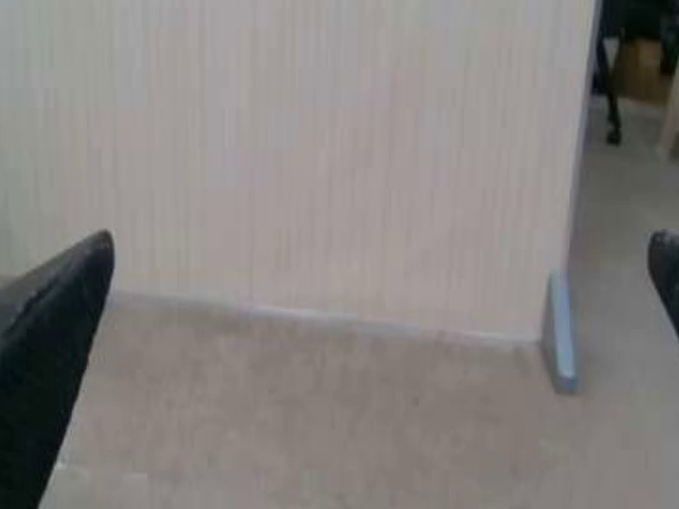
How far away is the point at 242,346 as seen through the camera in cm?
111.4

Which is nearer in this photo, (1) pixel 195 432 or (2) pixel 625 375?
(1) pixel 195 432

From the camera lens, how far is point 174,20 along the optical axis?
1.072 meters

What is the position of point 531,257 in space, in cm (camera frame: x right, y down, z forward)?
(35.8, 0.3, 114.2)

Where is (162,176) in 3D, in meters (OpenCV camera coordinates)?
(-0.340, -0.113, 1.166)

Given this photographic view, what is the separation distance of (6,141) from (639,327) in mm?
1344

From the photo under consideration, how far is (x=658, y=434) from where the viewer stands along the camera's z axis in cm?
101.0

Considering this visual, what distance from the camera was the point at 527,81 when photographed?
104.2 centimetres

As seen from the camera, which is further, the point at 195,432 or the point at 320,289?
the point at 320,289

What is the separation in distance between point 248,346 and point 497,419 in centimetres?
44.6

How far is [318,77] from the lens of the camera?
107.7cm

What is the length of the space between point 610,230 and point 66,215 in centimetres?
153.3

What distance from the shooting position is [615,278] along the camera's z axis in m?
1.550

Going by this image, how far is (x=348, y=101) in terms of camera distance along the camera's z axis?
3.558 ft

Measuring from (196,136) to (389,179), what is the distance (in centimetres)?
36.4

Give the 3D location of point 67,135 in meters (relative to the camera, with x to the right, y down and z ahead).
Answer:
(-0.524, -0.173, 1.158)

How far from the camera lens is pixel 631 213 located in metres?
2.036

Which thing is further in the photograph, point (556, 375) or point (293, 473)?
point (556, 375)

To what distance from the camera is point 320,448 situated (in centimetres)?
90.6

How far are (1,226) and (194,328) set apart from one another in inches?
17.87

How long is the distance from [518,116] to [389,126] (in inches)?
8.88
